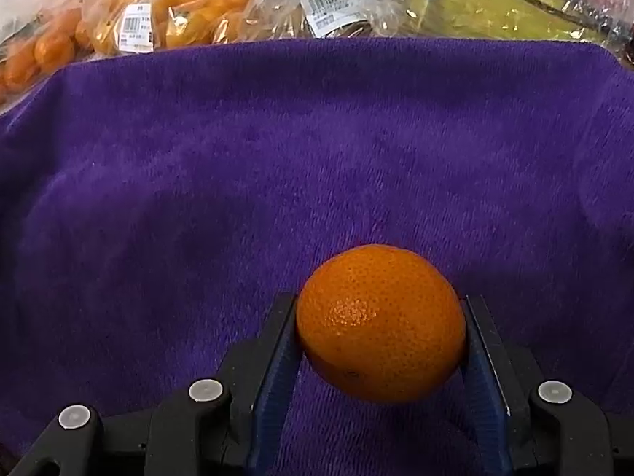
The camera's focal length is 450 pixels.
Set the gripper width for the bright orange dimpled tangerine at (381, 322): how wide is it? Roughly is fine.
~4 cm
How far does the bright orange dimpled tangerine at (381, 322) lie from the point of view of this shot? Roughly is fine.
~9 cm
